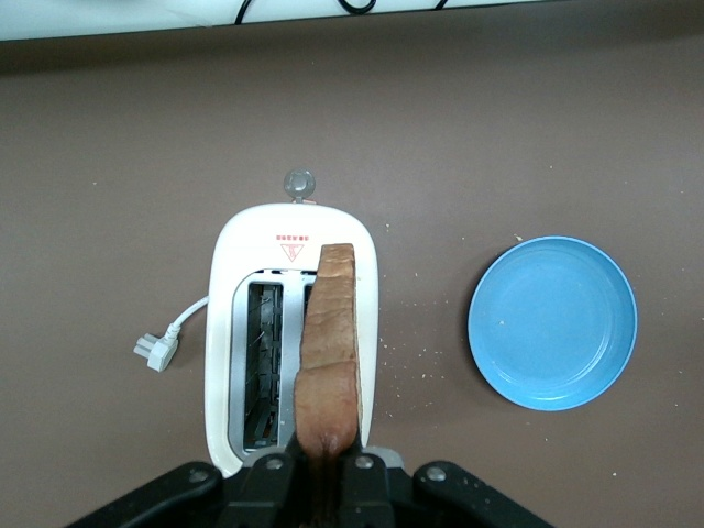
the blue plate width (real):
20 cm
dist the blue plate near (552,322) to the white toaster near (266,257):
35 cm
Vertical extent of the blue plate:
2 cm
